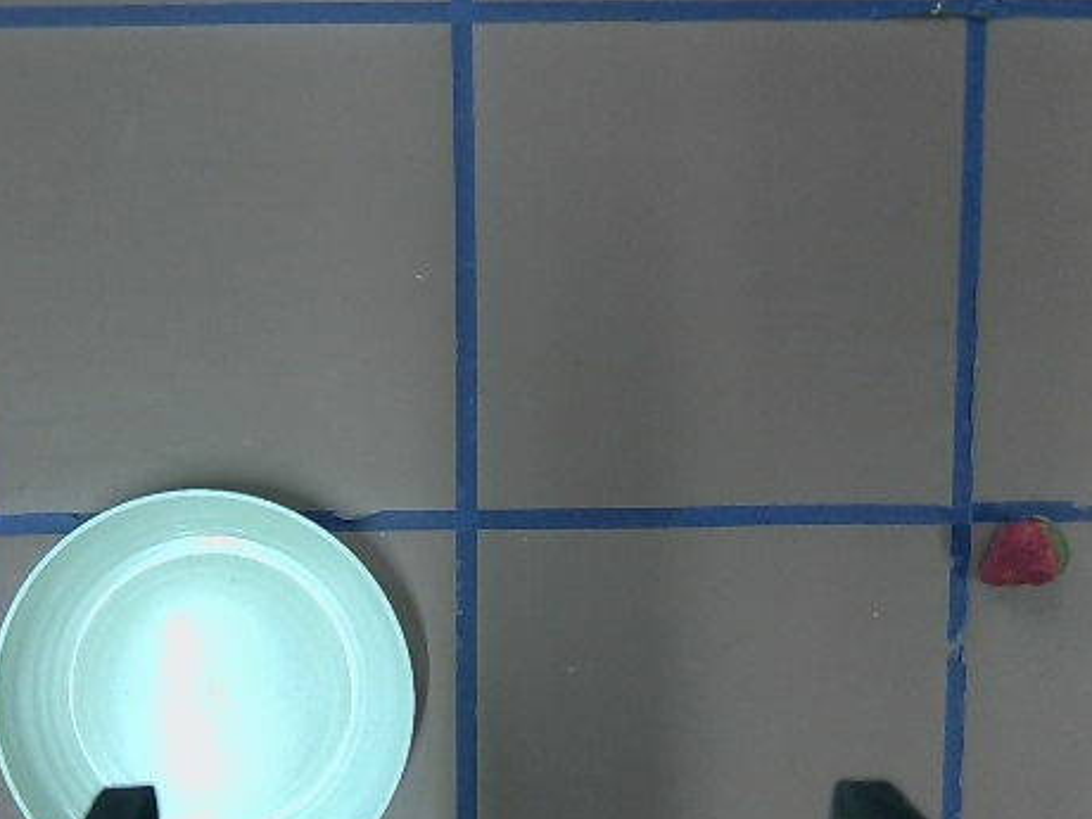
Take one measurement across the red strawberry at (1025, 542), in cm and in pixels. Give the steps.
Physical size ≈ 2.9 cm
Edge pixels: (1025, 521), (1025, 582)
Size in the image = 582 − 521 = 61 px
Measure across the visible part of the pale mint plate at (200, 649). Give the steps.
Physical size ≈ 19.8 cm
Edge pixels: (12, 603), (396, 787)
Size in the image = √((396 − 12)² + (787 − 603)²) = 426 px
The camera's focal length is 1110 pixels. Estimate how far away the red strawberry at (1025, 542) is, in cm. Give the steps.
Depth = focal length × physical size / size in the image = 1110 × 2.9 / 61 = 52.8 cm
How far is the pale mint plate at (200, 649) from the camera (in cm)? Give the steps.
Depth = focal length × physical size / size in the image = 1110 × 19.8 / 426 = 51.6 cm
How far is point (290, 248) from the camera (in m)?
0.524
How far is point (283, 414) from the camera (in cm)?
53.0
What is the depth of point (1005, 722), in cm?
54.3
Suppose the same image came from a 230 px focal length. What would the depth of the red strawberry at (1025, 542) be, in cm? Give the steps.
Depth = focal length × physical size / size in the image = 230 × 2.9 / 61 = 10.9 cm
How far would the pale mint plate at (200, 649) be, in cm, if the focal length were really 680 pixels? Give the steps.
Depth = focal length × physical size / size in the image = 680 × 19.8 / 426 = 31.6 cm
